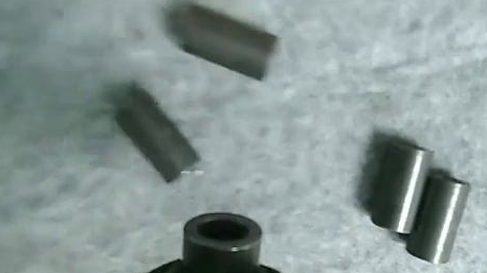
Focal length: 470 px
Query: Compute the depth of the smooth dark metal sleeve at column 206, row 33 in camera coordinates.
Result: It's 6.7 in away.
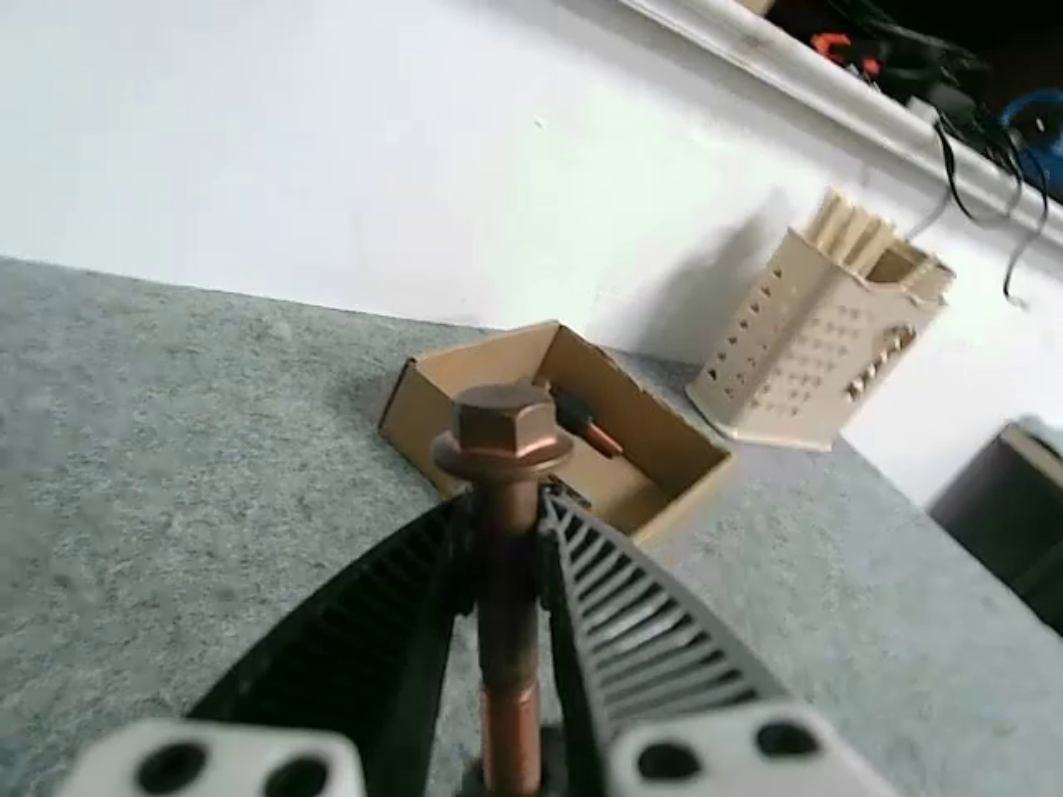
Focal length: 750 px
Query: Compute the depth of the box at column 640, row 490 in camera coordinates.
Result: It's 19.6 in away.
